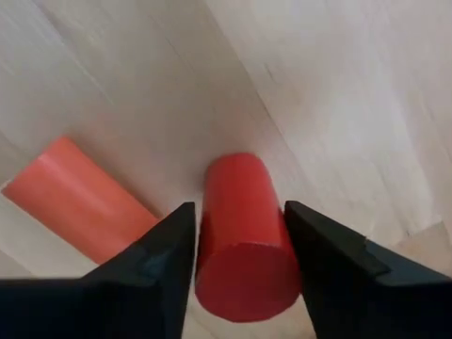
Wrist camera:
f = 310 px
The correct sideways move for the gripper to avoid the orange cylinder block at (x=78, y=203) is to the right.
Horizontally in the image, the orange cylinder block at (x=78, y=203) is, relative to the red cylinder block at (x=245, y=234), to the left.
